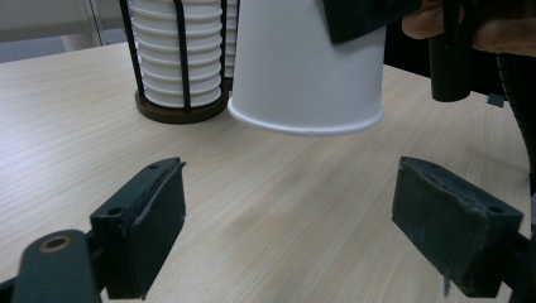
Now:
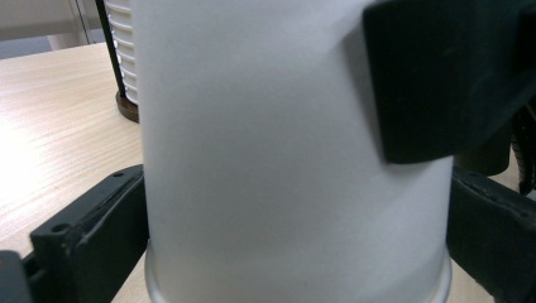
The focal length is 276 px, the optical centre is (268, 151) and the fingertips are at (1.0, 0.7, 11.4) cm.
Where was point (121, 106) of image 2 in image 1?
[140, 105]
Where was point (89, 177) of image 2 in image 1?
[112, 172]
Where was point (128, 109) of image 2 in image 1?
[146, 107]
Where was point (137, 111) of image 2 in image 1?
[156, 110]
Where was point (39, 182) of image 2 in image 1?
[66, 176]
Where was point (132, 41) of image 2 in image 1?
[152, 42]
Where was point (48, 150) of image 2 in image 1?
[73, 146]
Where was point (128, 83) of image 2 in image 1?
[147, 83]
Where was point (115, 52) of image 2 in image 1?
[136, 53]
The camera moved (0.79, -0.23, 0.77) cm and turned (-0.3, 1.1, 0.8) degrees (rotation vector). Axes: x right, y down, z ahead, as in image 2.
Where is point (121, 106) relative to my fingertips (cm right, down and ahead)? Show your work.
Same point in image 1: (140, 105)
Lens distortion: small
Corrected for the turn = (140, 105) rotated by (0.3, -1.1, -0.8) degrees = (133, 105)
Disparity in x = 133 - 121 = 12 px
Pixels from centre = 133 - 268 = -135 px
Depth = (focal length * move right - pixels from centre * move ahead) / disparity = (276 * 0.79 - (-135) * 0.77) / 12 = (218.04 - (-103.95)) / 12 = 321.99 / 12 = 26.8 cm
Right of the camera = (x - centre x) * depth / focal length = (121 - 268) * 26.8 / 276 = -14.3 cm
Down from the camera = (y - centre y) * depth / focal length = (106 - 151) * 26.8 / 276 = -4.4 cm
Offset = (right, down, depth) - fingertips = (-14.3, -4.4, 26.8) - (1.0, 0.7, 11.4) = (-15.3, -5.1, 15.4) cm
If I closed now, would that point be between the fingertips? no
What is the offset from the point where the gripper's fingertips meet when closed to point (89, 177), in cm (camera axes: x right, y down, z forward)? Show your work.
Same point in image 1: (112, 172)
Lens distortion: small
Corrected for the turn = (112, 172) rotated by (0.3, -1.1, -0.8) degrees = (105, 173)
Disparity in x = 105 - 89 = 16 px
Pixels from centre = 105 - 268 = -163 px
Depth = (focal length * move right - pixels from centre * move ahead) / disparity = (276 * 0.79 - (-163) * 0.77) / 16 = (218.04 - (-125.51)) / 16 = 343.55 / 16 = 21.5 cm
Right of the camera: about -14.1 cm
Down from the camera: about 2.0 cm
Offset = (right, down, depth) - fingertips = (-14.1, 2.0, 21.5) - (1.0, 0.7, 11.4) = (-15.1, 1.3, 10.1) cm
If I closed now, would that point be between the fingertips? no
